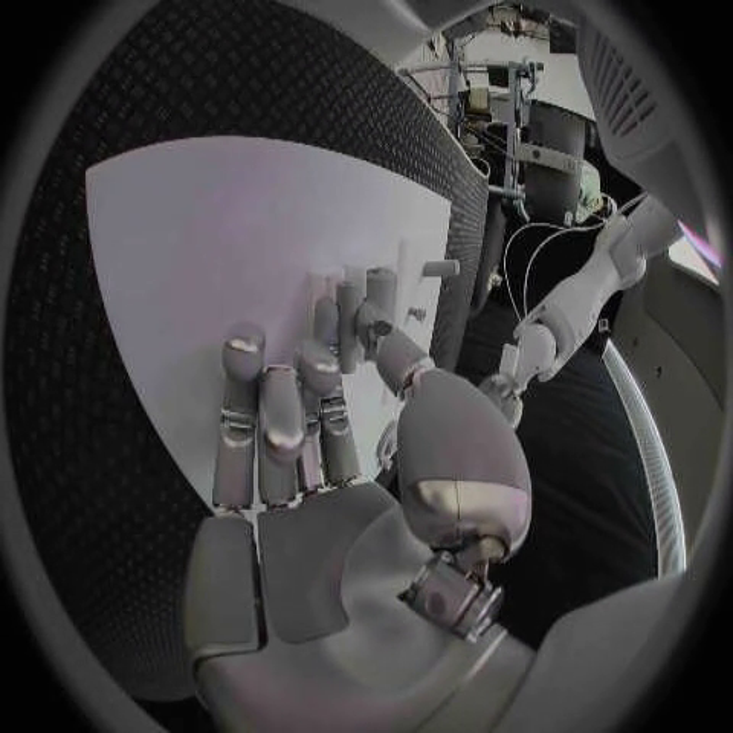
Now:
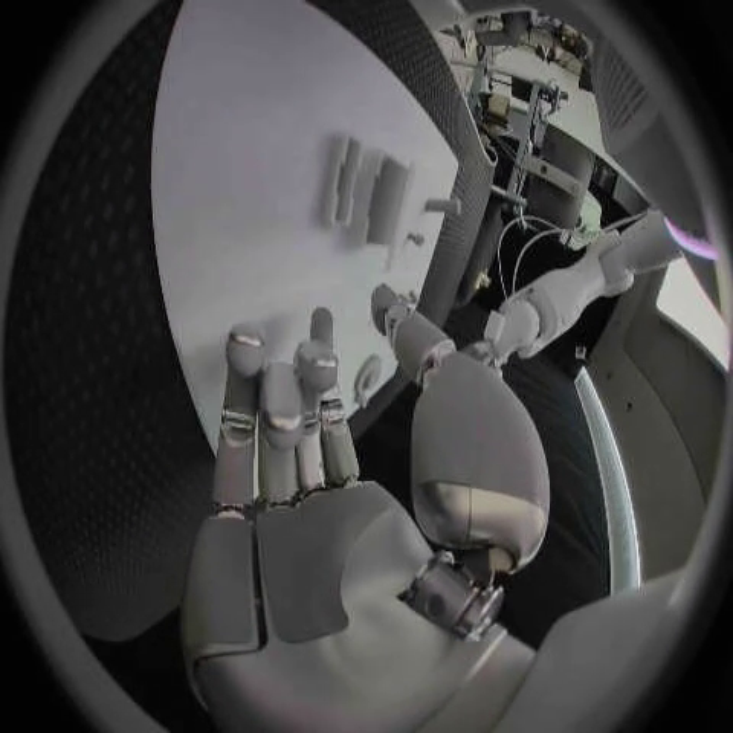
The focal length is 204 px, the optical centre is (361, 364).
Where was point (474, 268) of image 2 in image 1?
[483, 270]
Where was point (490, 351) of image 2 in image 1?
[509, 383]
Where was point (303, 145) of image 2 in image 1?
[279, 309]
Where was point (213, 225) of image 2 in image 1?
[218, 422]
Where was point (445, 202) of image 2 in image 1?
[441, 264]
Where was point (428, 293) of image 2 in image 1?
[439, 336]
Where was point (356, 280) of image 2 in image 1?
[362, 380]
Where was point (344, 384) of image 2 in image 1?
[365, 458]
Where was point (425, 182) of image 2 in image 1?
[418, 248]
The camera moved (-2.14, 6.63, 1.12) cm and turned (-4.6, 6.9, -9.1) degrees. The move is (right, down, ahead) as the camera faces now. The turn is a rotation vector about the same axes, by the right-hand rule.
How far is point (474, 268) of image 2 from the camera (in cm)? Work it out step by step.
In image 1: (483, 270)
Lens distortion: too large to triangulate
Estimated depth ≈ 125.8 cm
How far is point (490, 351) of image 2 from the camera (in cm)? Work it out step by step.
In image 1: (509, 383)
Lens distortion: too large to triangulate
Estimated depth ≈ 38.2 cm
